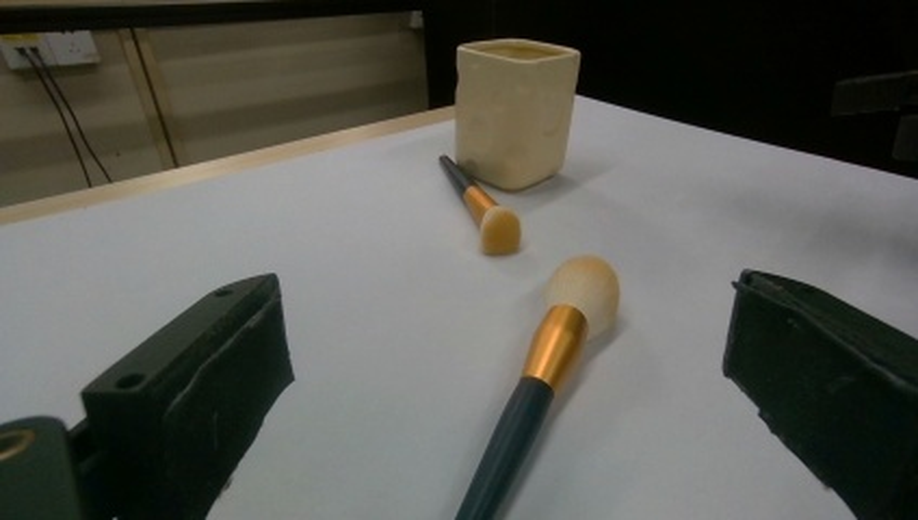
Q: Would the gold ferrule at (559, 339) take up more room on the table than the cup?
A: no
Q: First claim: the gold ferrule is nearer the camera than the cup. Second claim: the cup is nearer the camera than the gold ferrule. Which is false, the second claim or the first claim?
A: the second claim
